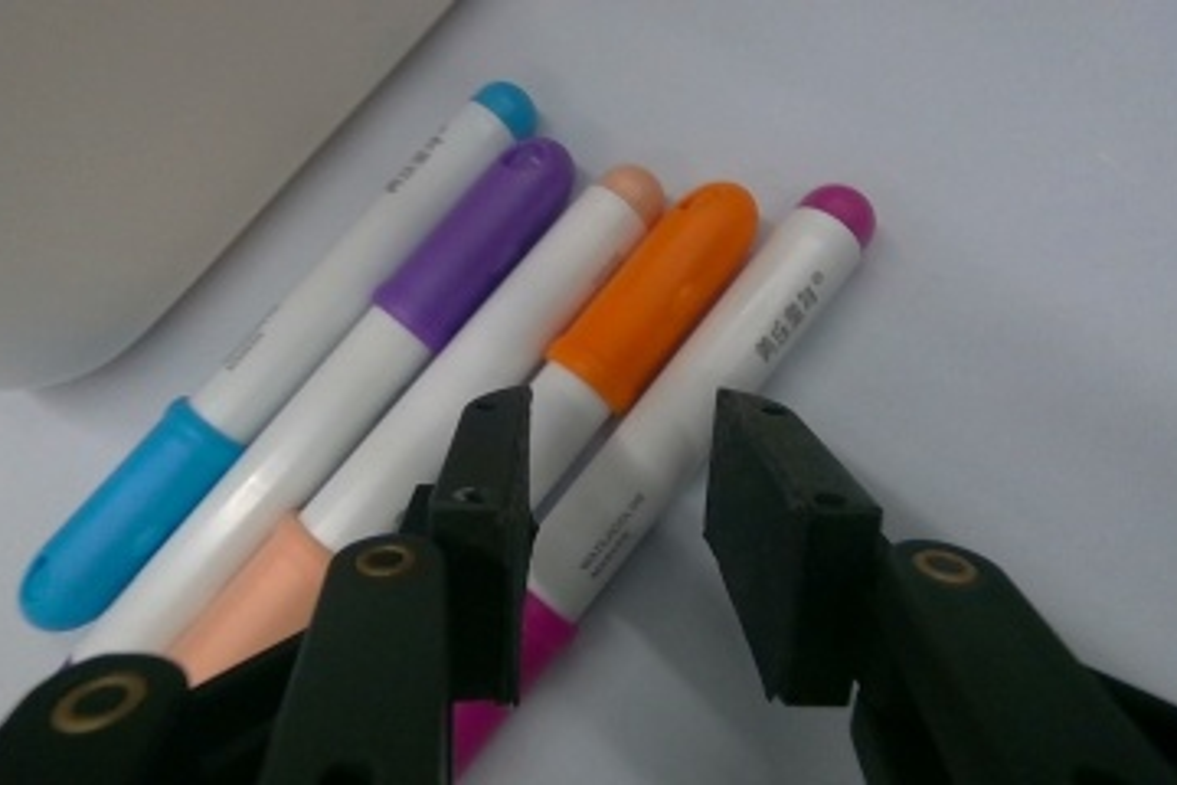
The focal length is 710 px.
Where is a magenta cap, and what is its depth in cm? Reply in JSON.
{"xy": [838, 201], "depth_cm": 12.6}
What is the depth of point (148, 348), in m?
0.154
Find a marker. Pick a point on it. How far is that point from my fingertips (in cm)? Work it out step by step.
Where the fingertips would meet: at (608, 434), depth ≈ 11.2 cm
Marker: at (93, 557), depth ≈ 12.6 cm
Ahead = object depth - fingertip depth = 12.6 - 11.2 = 1.4 cm
Right of the fingertips ≈ -9.1 cm
Down from the fingertips ≈ 2.3 cm
Total distance = sqrt(ahead^2 + right^2 + down^2) = sqrt(1.4^2 + (-9.1)^2 + 2.3^2) = 9.5 cm
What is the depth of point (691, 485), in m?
0.127
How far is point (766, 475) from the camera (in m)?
0.077
